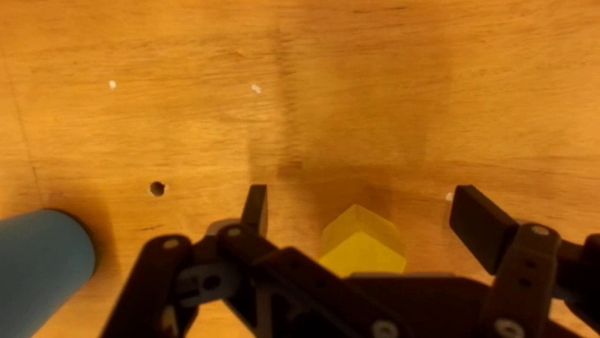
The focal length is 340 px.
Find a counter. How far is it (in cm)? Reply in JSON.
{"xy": [352, 94], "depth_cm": 17.7}
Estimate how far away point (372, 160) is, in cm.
18.2
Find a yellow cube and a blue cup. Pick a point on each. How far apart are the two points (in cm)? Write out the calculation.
Yellow cube: at (363, 251), depth ≈ 14.4 cm
Blue cup: at (42, 267), depth ≈ 17.4 cm
Gap in the image plane ≈ 15.8 cm
Depth gap = 17.4 - 14.4 = 3.0 cm
Total distance = √(gap in the image plane² + depth gap²) = √(15.8² + 3.0²) = 16.1 cm
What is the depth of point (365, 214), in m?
0.177
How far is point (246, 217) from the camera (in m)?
0.127
